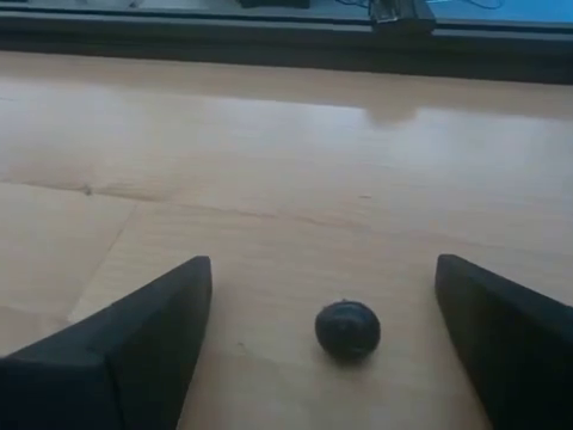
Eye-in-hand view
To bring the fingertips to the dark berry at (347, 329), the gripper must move 2 millimetres to the right, 3 millimetres down and 18 millimetres back.
